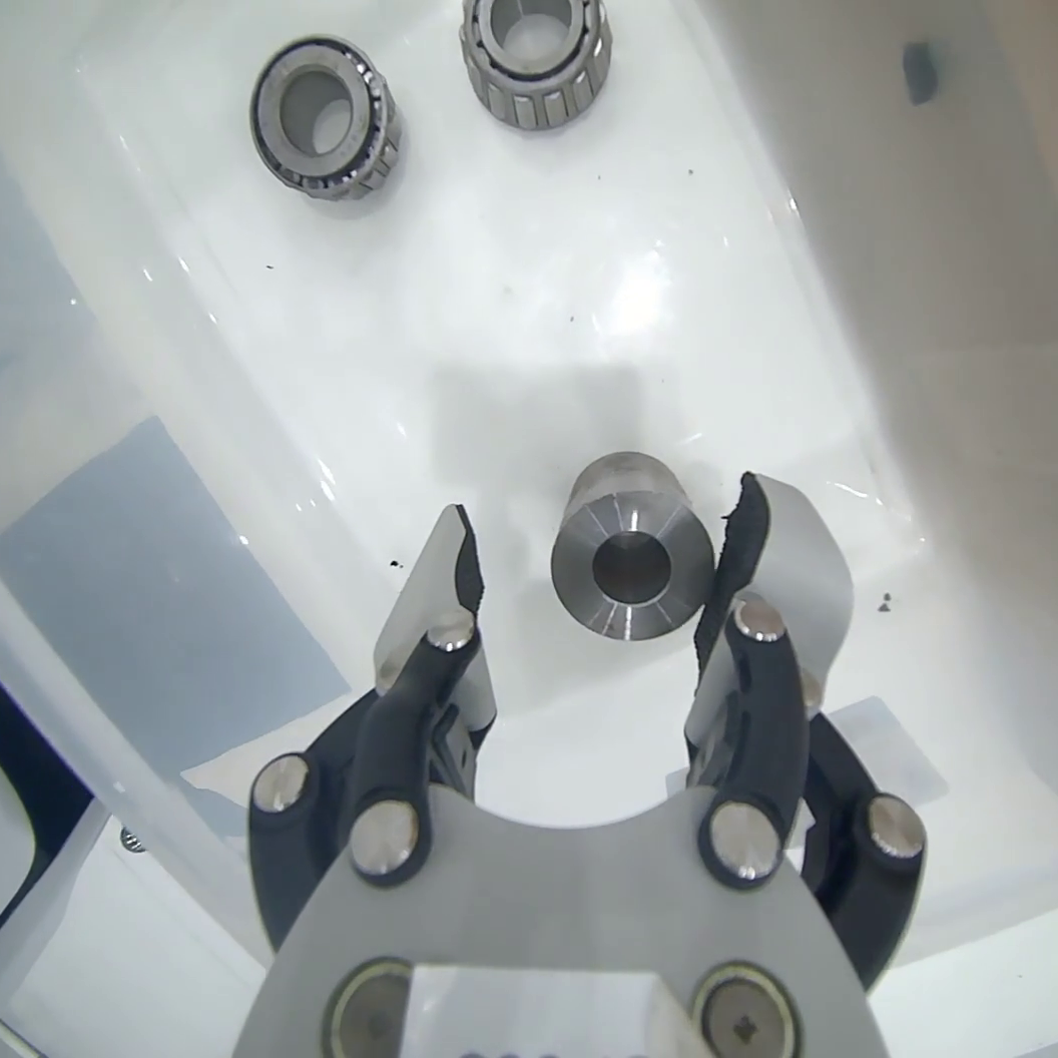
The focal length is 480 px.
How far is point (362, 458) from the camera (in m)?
0.158
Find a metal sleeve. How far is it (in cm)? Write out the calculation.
Position in the image: (631, 562)
Endpoints: (555, 590), (692, 512)
Apparent size = √((692 - 555)² + (590 - 512)²) = 158 px
Actual size ≈ 3.5 cm
Depth = focal length · actual size / apparent size = 480 · 3.5 / 158 = 10.6 cm
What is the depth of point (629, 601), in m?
0.107
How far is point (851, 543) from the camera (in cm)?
15.5
